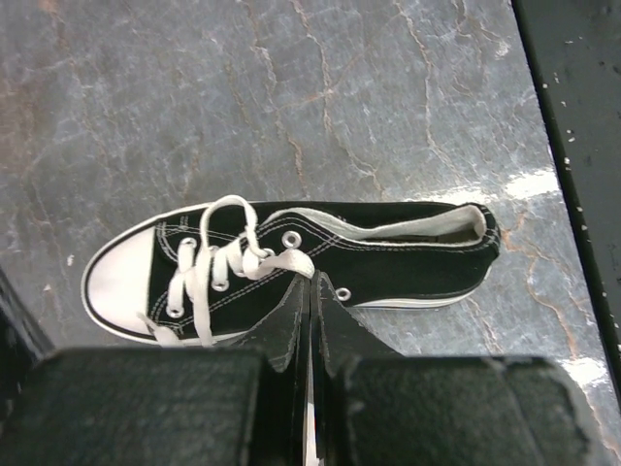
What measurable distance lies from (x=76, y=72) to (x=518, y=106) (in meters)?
0.34

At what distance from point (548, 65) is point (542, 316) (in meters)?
0.17

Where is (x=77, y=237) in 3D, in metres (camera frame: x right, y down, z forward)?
(-0.183, 0.002, 0.289)

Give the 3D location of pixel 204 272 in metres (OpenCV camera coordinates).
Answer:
(-0.062, 0.021, 0.211)

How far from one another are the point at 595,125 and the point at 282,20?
23.1 centimetres

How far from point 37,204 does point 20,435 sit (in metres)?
0.34

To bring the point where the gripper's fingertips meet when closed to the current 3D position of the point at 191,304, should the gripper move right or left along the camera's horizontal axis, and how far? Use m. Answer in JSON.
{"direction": "left", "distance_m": 0.071}

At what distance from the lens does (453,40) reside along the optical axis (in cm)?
26.7

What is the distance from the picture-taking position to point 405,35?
0.897ft

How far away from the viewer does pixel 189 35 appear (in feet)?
0.99

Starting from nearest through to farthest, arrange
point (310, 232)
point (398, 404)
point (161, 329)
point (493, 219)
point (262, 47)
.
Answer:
point (398, 404) → point (493, 219) → point (310, 232) → point (161, 329) → point (262, 47)

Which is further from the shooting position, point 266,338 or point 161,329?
point 161,329

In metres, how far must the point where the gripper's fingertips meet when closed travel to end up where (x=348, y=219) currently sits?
0.06

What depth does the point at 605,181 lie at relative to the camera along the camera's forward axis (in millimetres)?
236

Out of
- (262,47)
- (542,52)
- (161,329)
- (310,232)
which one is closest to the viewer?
(310,232)

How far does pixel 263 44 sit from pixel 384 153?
12.9 cm

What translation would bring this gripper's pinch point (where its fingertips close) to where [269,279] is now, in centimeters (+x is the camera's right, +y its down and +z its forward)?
(-2.5, 0.7, 6.6)

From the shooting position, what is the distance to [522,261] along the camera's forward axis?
0.780 ft

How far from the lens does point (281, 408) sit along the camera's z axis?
0.05 meters

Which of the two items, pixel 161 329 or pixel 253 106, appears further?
pixel 253 106

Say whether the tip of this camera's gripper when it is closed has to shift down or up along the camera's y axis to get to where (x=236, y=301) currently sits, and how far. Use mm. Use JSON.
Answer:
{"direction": "down", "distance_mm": 20}

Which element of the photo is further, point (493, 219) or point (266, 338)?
point (493, 219)

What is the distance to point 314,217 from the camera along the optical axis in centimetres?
20.0

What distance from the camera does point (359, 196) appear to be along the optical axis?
26.0 cm

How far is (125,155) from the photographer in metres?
0.29

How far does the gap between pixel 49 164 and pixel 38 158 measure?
13 mm

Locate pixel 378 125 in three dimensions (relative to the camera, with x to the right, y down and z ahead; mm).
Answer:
(44, -76, 266)
